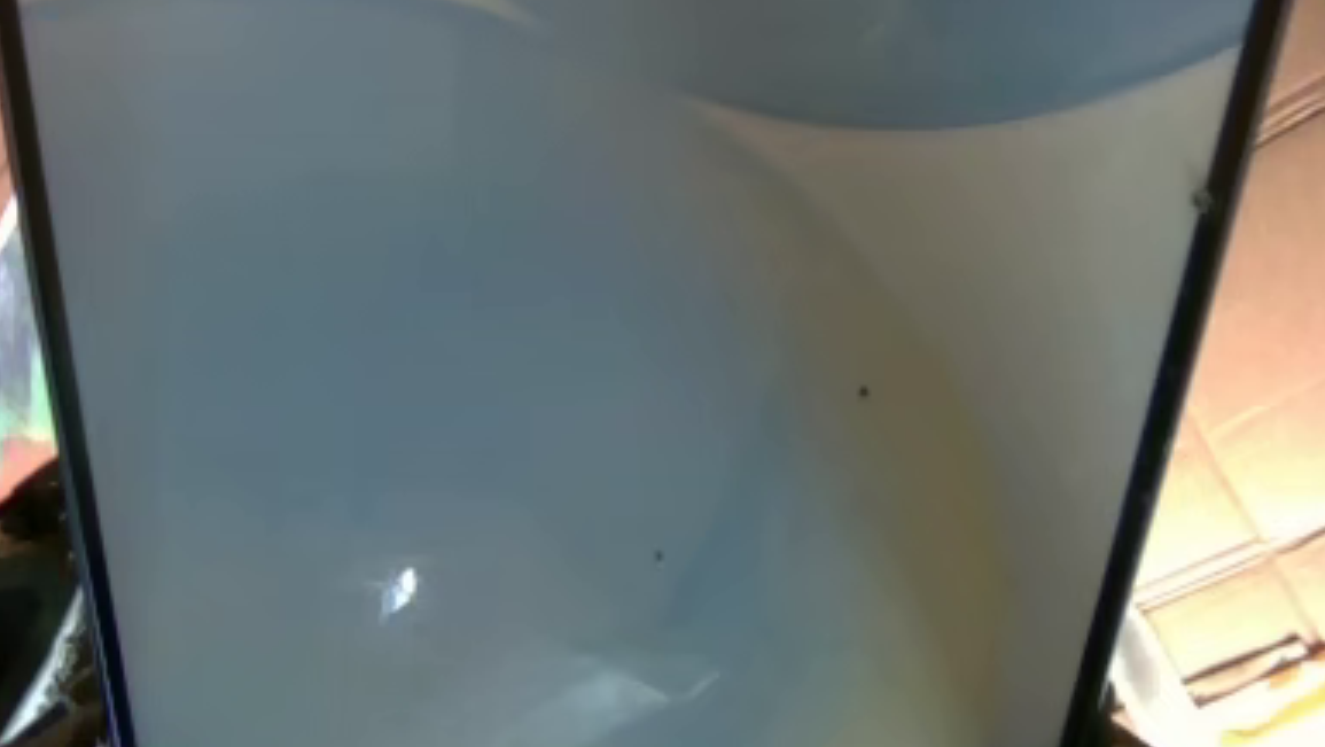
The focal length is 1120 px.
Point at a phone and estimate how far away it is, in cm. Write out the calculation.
Position in the image: (634, 104)
Endpoints: (49, 364), (1189, 364)
Apparent span = 1189 - 49 = 1140 px
Actual span ≈ 7.6 cm
Depth = focal length × actual span / apparent span = 1120 × 7.6 / 1140 = 7.5 cm
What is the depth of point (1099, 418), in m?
0.075
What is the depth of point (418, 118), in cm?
6.8
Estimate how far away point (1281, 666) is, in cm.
93.7
